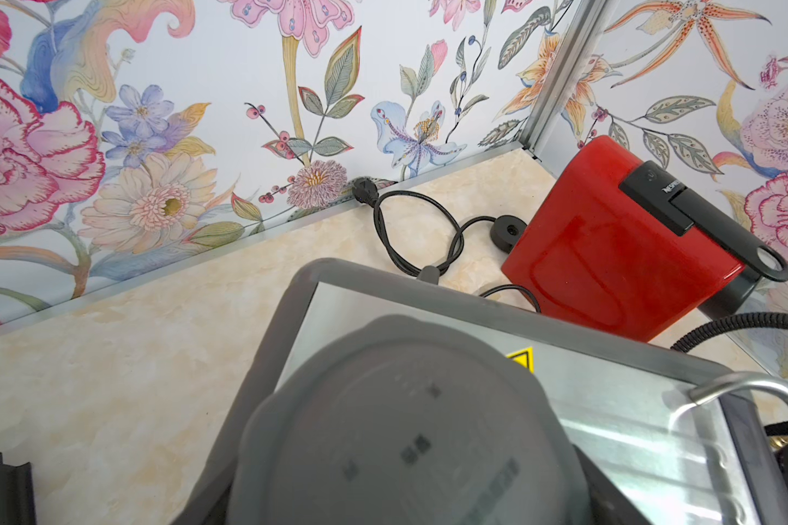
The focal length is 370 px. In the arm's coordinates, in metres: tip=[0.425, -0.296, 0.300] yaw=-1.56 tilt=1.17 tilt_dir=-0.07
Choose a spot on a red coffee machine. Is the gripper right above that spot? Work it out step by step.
Red coffee machine: at (625, 253)
Spot straight below the gripper: (412, 467)
Offset right in the image ≈ 0.251 m
Offset up in the image ≈ 0.225 m
Image right, in the arm's axes = (cos(yaw), sin(yaw)) = (cos(-1.56), sin(-1.56)) = (0.011, -1.000)
Image up, in the arm's axes = (-sin(yaw), cos(yaw)) = (1.000, 0.011)
Move = offset right * image right + offset up * image up = 0.251 * (0.011, -1.000) + 0.225 * (1.000, 0.011) = (0.228, -0.249) m
New position = tip + move = (0.425, -0.296) + (0.228, -0.249) = (0.653, -0.545) m
Length of the move = sqrt(0.228^2 + (-0.249)^2) = 0.338 m
Lined up (within 0.02 m)? 0.338 >= 0.02, so no
